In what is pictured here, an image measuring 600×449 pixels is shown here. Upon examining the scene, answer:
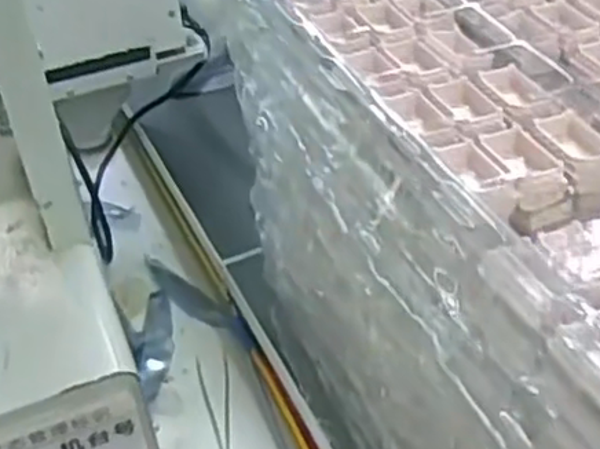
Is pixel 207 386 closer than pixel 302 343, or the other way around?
pixel 302 343

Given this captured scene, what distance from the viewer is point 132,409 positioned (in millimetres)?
473

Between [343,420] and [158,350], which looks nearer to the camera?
[343,420]

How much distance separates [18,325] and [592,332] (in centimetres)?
33.4

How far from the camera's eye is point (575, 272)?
30.6 cm

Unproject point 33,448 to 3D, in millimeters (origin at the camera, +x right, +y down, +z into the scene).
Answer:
(-143, 120, 457)

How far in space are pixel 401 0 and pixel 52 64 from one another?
0.323 m

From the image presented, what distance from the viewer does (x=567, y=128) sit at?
1.158ft

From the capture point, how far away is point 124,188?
2.736ft

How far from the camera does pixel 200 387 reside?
25.40 inches

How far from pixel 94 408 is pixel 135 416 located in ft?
0.092

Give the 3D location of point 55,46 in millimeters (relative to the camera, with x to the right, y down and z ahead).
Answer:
(-190, -139, 649)

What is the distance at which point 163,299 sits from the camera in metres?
0.714

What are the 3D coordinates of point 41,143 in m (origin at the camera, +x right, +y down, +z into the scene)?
(-0.151, -0.047, 0.491)

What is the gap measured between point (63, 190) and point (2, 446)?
0.157m

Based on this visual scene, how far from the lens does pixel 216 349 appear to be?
67.7 centimetres

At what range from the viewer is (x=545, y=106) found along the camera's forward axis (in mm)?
358

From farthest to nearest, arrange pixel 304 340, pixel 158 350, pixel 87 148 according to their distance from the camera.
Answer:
pixel 87 148
pixel 158 350
pixel 304 340

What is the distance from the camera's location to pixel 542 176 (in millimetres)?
321

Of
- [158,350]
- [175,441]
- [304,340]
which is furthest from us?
[158,350]

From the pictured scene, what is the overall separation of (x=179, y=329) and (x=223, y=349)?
43mm

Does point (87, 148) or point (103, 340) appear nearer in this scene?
point (103, 340)

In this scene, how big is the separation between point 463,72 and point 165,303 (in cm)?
40.0
